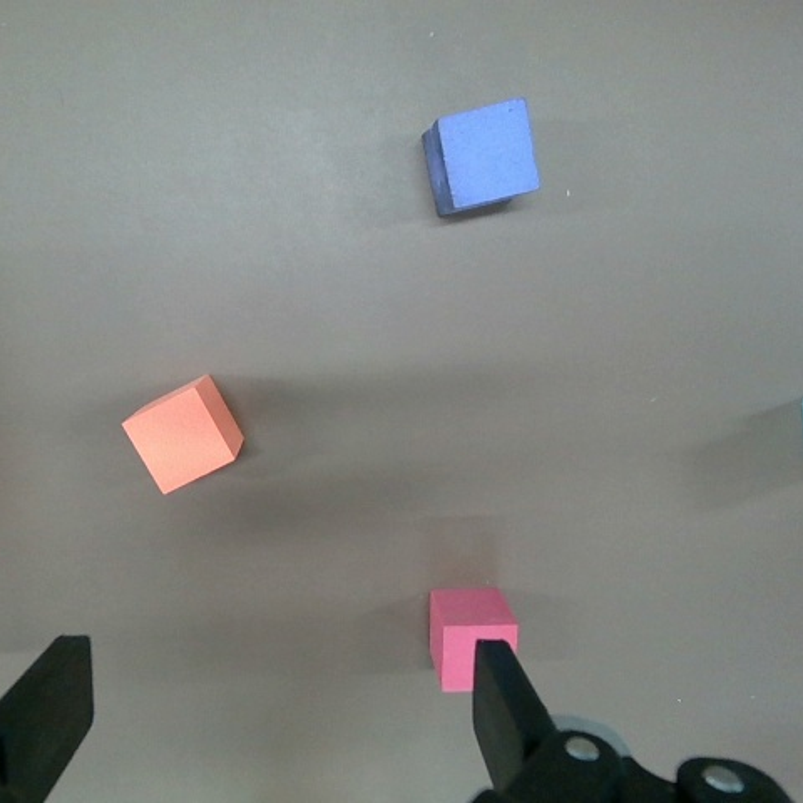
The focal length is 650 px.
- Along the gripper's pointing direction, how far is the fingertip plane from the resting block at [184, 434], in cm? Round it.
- Around 30 centimeters forward.
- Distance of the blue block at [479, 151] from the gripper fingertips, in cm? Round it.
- Close to 36 centimeters.
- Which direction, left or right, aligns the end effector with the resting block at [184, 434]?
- Left!
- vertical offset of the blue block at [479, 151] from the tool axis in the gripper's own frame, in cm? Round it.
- You'd move 21 centimeters up.
